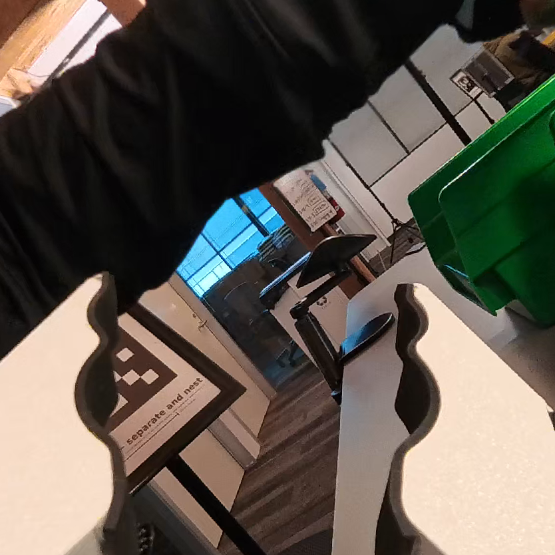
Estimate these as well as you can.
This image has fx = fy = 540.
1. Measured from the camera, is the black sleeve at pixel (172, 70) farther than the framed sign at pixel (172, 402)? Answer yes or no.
no
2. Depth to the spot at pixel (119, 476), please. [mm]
about 74 millimeters
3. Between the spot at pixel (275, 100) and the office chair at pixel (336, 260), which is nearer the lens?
the spot at pixel (275, 100)
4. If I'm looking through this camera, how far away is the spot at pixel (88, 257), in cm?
about 27.9 centimeters
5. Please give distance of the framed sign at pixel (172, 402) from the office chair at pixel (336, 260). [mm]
about 295 millimeters
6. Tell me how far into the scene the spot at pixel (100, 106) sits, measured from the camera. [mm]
about 247 millimeters
